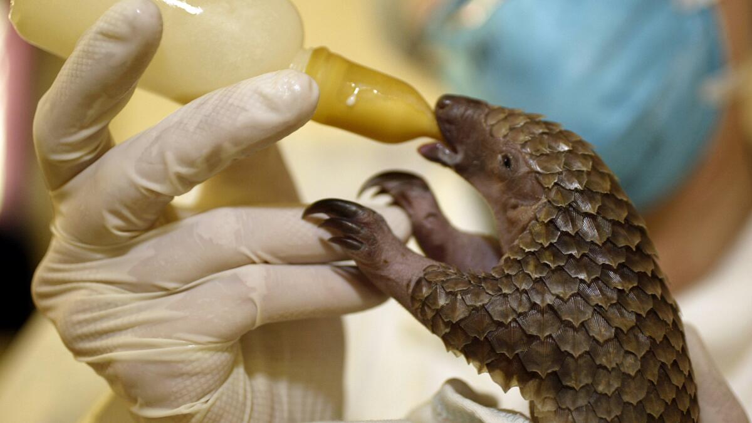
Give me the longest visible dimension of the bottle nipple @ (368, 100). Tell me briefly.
around 2.0 inches
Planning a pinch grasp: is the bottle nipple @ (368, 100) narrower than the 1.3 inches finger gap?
Yes.
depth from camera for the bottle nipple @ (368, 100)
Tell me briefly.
12.5 inches.
